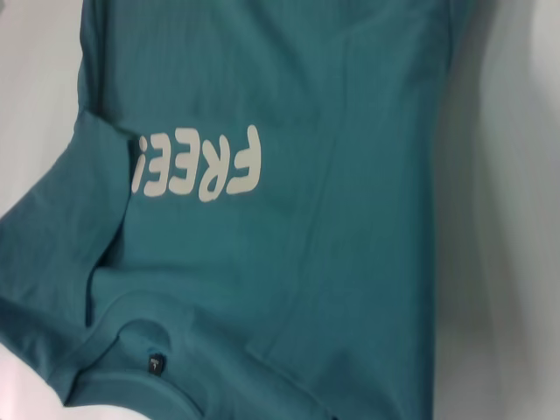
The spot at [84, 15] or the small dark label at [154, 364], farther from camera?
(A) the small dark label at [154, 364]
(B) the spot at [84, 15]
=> B
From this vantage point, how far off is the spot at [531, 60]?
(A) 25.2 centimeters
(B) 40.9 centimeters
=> A
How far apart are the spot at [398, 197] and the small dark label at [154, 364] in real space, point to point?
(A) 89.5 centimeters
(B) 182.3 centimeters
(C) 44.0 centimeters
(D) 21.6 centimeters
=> D
